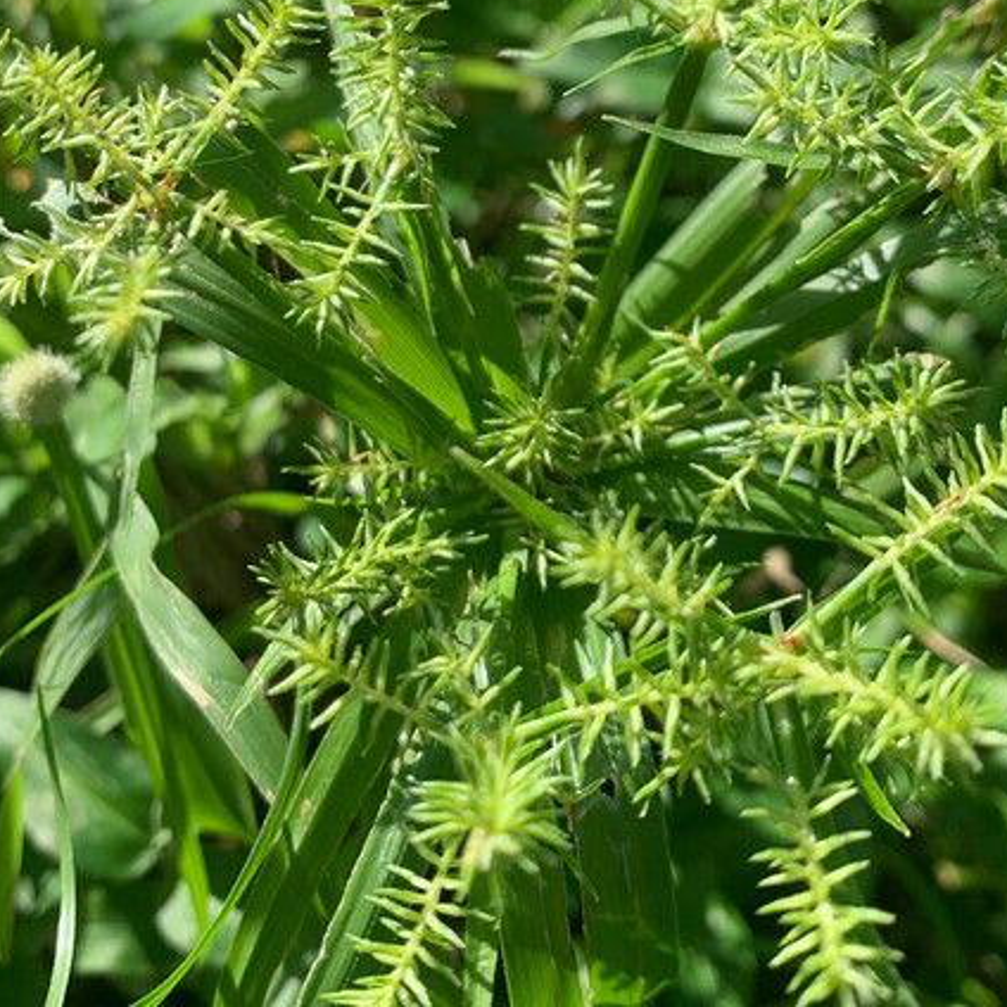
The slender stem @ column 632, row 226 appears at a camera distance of 332 mm.
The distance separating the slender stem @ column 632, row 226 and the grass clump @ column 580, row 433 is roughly 31 mm.
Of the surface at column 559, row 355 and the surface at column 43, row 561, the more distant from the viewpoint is the surface at column 43, row 561.
